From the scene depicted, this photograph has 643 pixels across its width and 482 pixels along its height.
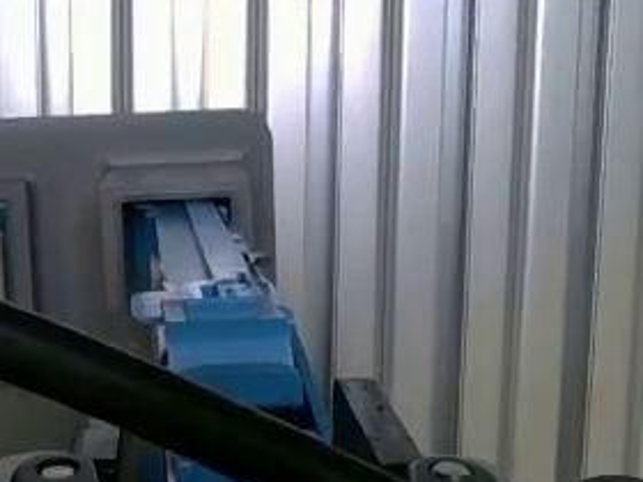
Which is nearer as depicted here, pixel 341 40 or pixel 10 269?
pixel 10 269

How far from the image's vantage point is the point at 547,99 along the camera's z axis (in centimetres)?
28.4

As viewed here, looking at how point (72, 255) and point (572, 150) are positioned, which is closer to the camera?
point (72, 255)

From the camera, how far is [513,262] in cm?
29.2

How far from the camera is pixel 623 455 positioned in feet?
1.015

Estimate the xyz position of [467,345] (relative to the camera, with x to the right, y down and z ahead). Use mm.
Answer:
(44, 32, 294)

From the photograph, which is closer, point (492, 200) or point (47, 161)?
point (47, 161)

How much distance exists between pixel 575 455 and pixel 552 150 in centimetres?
9.7

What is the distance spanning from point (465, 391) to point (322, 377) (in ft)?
0.147

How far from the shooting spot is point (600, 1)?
284 mm

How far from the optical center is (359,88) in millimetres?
274

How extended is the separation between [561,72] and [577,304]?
0.235ft

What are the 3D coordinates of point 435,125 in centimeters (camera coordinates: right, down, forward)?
(3.3, -3.5, 28.0)

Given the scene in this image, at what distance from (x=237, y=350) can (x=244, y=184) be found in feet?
0.394

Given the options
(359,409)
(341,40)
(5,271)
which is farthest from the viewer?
(341,40)

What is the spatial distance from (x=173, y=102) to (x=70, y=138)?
0.033 meters

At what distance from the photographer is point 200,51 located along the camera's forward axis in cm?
26.4

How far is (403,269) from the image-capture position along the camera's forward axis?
11.26 inches

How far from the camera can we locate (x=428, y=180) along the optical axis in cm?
28.2

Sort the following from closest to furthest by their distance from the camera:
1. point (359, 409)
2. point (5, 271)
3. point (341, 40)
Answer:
1. point (359, 409)
2. point (5, 271)
3. point (341, 40)

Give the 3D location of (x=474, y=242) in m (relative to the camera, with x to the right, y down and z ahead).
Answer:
(0.046, 0.000, 0.289)

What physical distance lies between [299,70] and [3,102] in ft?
0.291

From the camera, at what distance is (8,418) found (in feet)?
0.871
